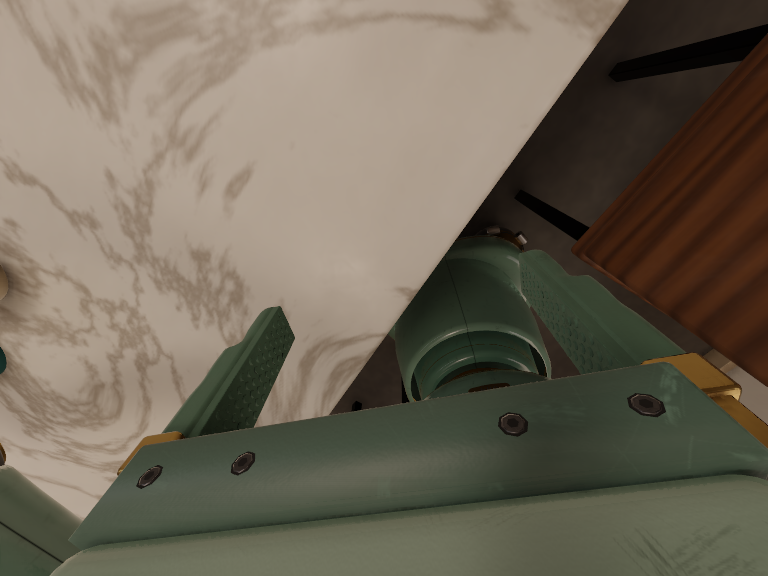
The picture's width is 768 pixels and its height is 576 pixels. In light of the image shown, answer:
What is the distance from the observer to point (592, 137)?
0.946 m

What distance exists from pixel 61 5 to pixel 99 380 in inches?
16.54

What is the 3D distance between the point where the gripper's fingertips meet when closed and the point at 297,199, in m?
0.214

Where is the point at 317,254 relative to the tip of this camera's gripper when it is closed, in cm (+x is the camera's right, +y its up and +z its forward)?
(-7.8, 4.1, 19.5)

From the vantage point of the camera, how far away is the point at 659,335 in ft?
0.262

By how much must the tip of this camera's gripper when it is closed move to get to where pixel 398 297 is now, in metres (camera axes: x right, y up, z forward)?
(0.010, -0.006, 0.216)

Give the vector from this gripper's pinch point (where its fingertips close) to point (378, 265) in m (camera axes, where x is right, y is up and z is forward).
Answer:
(-0.012, 0.029, 0.199)

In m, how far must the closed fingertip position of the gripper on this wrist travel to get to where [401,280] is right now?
0.207

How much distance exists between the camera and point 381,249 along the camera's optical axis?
343 mm

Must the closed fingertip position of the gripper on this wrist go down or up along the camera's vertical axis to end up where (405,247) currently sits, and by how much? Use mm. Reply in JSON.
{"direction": "up", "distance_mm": 48}

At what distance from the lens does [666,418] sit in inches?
1.93

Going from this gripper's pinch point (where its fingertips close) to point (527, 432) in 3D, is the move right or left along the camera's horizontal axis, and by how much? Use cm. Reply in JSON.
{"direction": "right", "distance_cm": 1.7}

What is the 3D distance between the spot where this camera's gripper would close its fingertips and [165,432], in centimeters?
9.8

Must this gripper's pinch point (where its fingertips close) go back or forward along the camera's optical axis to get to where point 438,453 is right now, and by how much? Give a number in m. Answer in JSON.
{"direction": "back", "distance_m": 0.099}

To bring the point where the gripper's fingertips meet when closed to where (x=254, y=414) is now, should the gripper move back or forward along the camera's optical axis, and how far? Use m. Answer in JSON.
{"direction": "back", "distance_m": 0.035}

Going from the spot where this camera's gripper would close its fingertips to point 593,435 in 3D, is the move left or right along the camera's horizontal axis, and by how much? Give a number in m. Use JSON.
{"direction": "right", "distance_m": 0.026}

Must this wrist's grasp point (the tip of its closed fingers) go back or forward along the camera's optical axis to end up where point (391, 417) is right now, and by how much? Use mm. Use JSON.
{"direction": "back", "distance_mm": 90}

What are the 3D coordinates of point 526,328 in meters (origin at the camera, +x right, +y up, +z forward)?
(0.287, -0.082, 0.652)

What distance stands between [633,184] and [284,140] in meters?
0.599

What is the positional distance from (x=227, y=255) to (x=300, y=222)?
9.2cm
